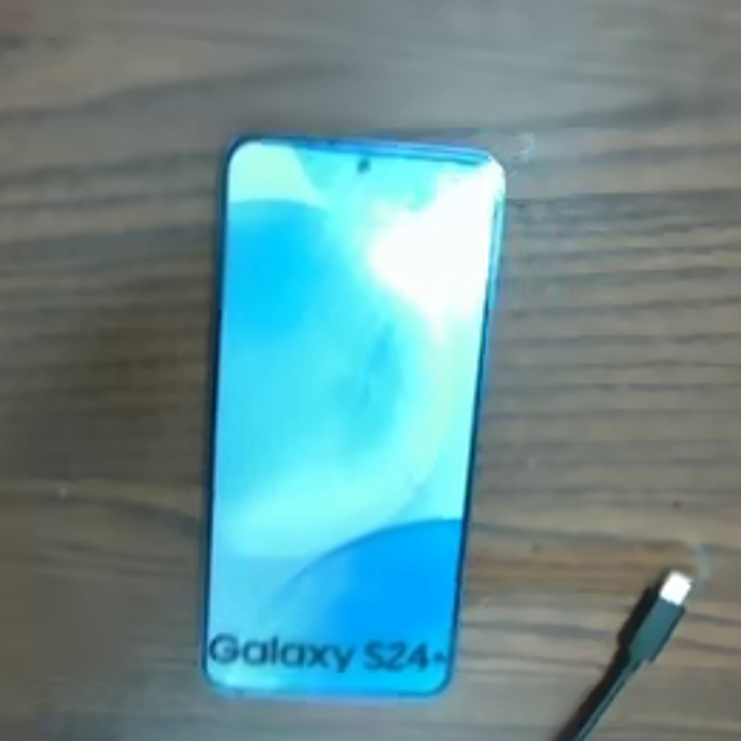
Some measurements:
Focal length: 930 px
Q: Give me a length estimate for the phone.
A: 15.7 cm.
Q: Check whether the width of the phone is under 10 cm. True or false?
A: True.
